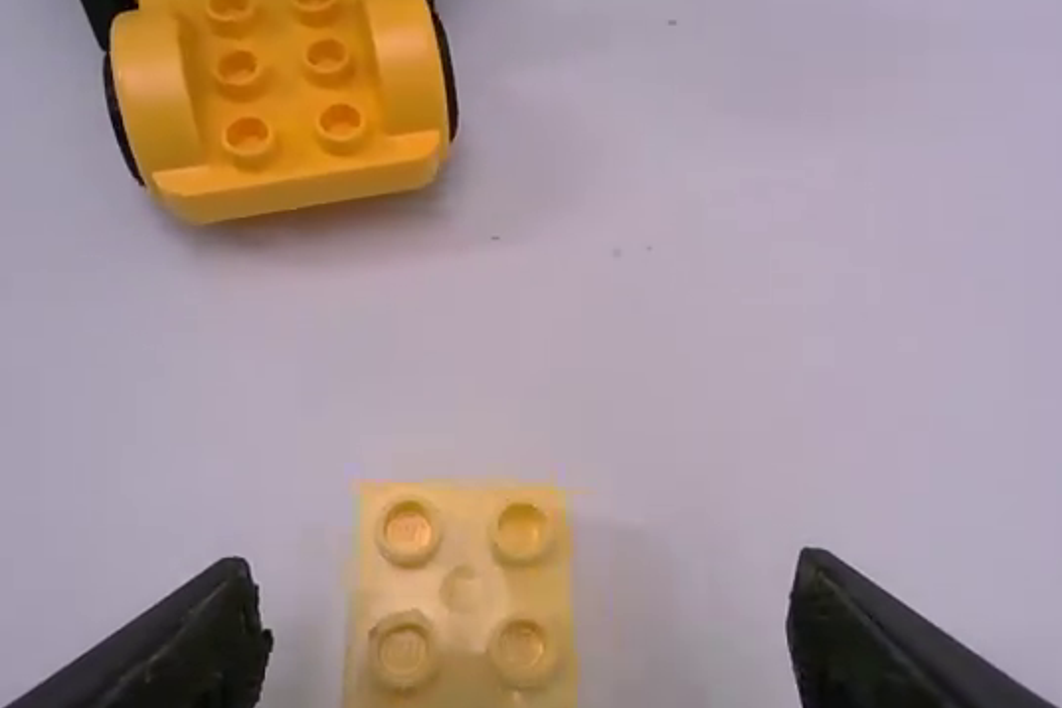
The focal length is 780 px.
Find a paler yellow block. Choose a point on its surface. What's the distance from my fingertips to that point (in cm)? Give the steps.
Where the fingertips would meet: at (526, 598), depth ≈ 9.5 cm
Paler yellow block: at (459, 691), depth ≈ 10.2 cm
Ahead = object depth - fingertip depth = 10.2 - 9.5 = 0.7 cm
Right of the fingertips ≈ -0.9 cm
Down from the fingertips ≈ 1.5 cm
Straight-line distance = √(ahead² + right² + down²) = √(0.7² + (-0.9)² + 1.5²) = 1.9 cm
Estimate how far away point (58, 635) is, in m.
0.118
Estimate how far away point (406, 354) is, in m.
0.149
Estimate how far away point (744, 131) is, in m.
0.188
